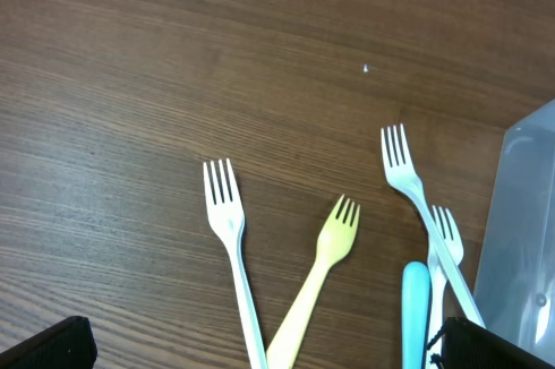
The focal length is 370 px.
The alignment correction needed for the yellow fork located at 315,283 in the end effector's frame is 34 mm right and 99 mm down.
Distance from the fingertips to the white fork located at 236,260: 168 mm.
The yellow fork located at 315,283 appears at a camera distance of 271 mm.
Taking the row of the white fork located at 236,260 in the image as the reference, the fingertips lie below it.
